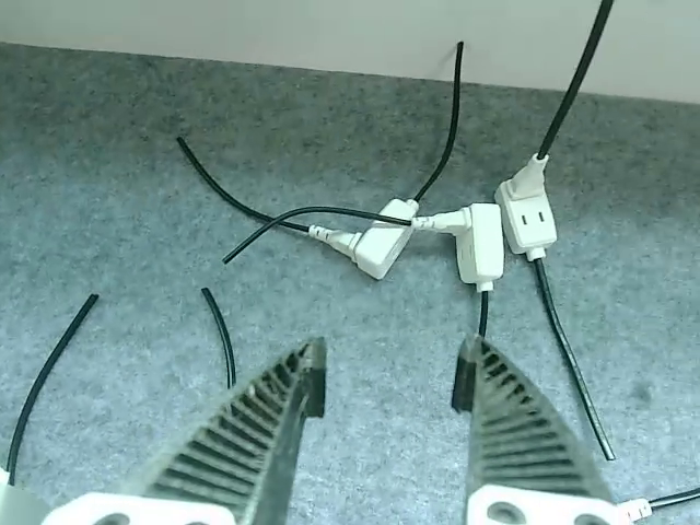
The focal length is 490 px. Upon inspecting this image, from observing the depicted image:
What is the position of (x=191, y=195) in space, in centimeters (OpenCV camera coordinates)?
(-12.6, -5.0, 36.4)

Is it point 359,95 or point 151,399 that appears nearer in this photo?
point 151,399

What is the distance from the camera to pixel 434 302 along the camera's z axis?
1.096ft

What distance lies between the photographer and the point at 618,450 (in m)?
0.301

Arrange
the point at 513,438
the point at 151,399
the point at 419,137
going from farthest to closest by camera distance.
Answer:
the point at 419,137
the point at 151,399
the point at 513,438

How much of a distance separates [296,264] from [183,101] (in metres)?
0.167

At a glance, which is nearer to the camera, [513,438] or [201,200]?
[513,438]

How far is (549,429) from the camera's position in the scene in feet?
0.302

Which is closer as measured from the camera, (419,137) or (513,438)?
(513,438)

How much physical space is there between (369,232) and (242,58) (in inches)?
7.64

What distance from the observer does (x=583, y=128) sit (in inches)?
14.91

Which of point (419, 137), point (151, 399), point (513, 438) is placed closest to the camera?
point (513, 438)

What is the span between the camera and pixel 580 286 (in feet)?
1.102

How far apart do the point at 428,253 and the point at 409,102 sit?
0.127 m

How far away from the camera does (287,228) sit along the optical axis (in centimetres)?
35.4

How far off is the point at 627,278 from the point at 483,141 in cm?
14.1

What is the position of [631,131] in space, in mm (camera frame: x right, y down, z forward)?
(204, -100, 377)

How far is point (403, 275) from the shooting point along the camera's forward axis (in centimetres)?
34.1

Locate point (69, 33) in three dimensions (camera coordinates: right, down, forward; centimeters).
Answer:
(-23.6, -18.4, 39.5)

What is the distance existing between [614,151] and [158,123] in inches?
13.75

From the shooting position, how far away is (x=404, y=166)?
37.0 cm

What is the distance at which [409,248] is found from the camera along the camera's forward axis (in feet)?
1.140

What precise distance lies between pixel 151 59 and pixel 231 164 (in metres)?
0.124
